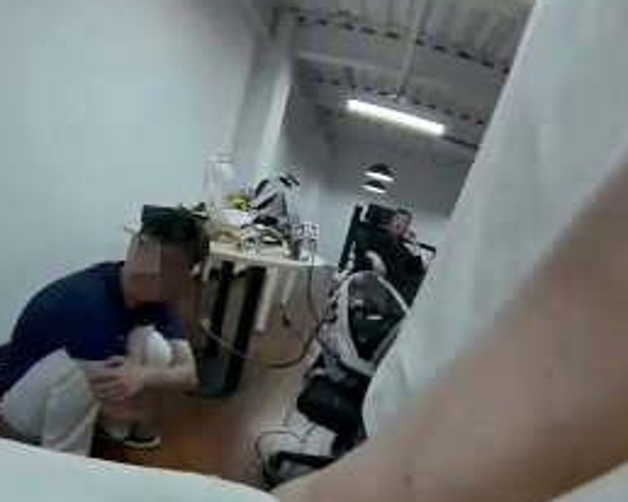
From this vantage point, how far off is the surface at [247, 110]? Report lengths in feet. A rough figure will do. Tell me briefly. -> 13 feet from the camera.
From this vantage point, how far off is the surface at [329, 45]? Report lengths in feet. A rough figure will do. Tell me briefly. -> 13 feet from the camera.
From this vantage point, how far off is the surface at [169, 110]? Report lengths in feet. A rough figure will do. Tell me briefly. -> 8 feet from the camera.
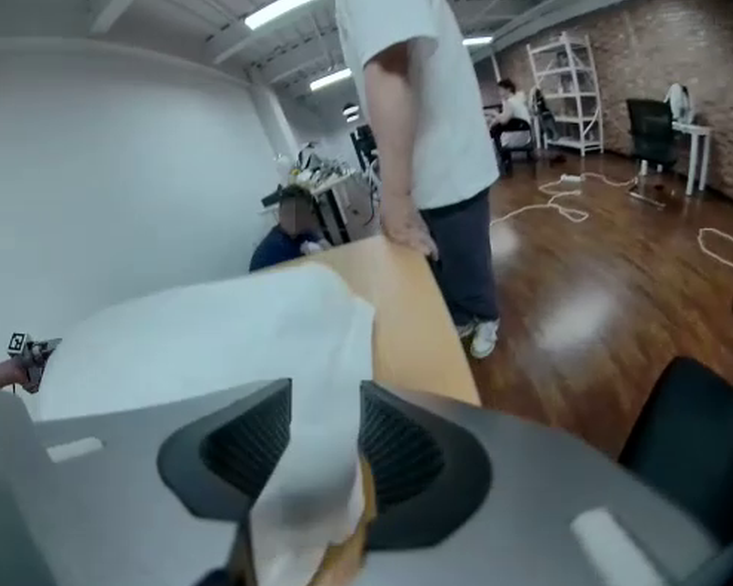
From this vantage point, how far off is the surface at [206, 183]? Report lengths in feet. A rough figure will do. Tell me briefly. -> 5 feet from the camera.
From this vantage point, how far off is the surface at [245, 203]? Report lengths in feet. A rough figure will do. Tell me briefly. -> 7 feet from the camera.
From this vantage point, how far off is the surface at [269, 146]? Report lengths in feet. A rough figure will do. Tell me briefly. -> 10 feet from the camera.
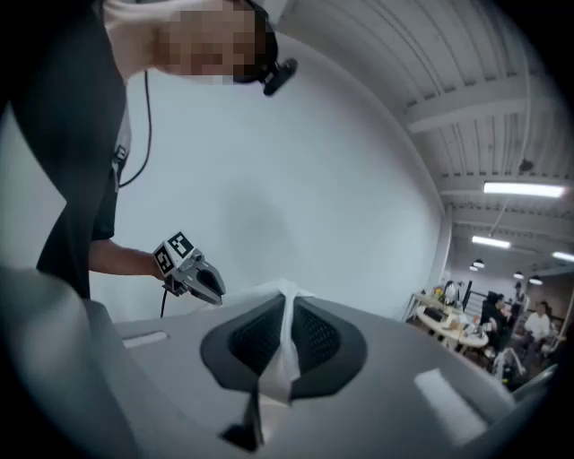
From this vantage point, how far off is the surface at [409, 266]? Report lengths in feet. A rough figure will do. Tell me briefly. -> 5 feet from the camera.
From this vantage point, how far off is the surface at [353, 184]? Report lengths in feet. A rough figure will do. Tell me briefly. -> 3 feet from the camera.
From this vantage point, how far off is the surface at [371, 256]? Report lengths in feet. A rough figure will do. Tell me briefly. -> 4 feet from the camera.
